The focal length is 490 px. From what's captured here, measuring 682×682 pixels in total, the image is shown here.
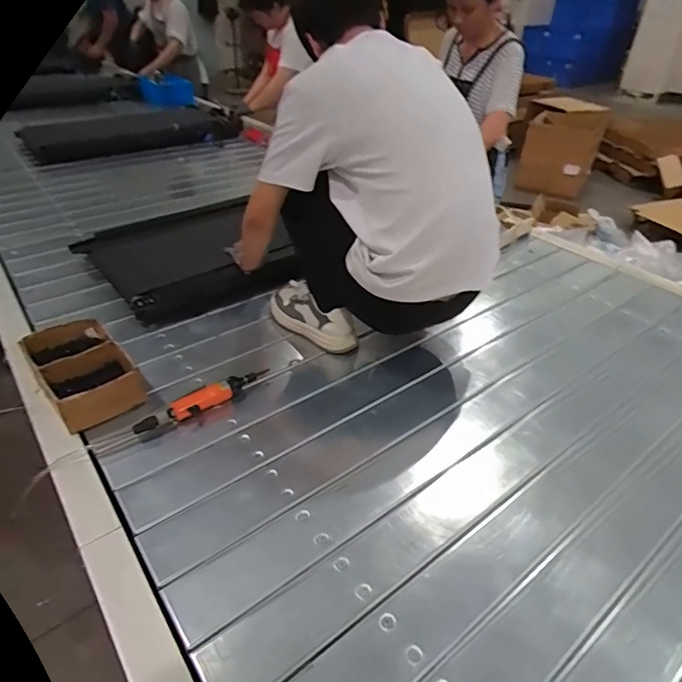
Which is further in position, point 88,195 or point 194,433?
point 88,195

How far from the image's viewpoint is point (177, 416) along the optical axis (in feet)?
3.113

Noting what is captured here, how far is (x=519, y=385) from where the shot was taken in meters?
1.091

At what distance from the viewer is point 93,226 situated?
5.835ft

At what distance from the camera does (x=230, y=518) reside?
0.798m

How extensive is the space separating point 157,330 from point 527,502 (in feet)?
3.013

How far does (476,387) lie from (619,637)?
1.706 feet

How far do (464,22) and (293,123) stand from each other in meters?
1.179

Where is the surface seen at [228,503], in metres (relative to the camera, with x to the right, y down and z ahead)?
(-0.188, 0.271, 0.818)

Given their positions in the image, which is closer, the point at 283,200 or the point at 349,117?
the point at 349,117

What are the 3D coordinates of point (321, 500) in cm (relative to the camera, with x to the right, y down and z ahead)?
(-3.2, 26.9, 82.5)

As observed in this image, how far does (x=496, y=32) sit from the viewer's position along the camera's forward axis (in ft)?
5.850

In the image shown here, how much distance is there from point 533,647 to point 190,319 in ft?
3.263

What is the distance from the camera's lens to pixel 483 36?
1.791 meters

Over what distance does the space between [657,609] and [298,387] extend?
0.766 m

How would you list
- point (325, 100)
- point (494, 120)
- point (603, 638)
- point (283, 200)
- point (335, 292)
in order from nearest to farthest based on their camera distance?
point (603, 638)
point (325, 100)
point (283, 200)
point (335, 292)
point (494, 120)

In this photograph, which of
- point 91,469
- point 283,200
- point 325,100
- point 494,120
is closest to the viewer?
point 91,469

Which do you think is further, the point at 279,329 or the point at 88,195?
the point at 88,195

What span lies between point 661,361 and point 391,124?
859 mm

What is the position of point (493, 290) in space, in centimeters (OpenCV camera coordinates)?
(43.8, -14.4, 141.2)

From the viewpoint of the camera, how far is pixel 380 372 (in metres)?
1.106

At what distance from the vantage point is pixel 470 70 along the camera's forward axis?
6.120ft

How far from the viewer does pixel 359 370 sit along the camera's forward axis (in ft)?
3.655
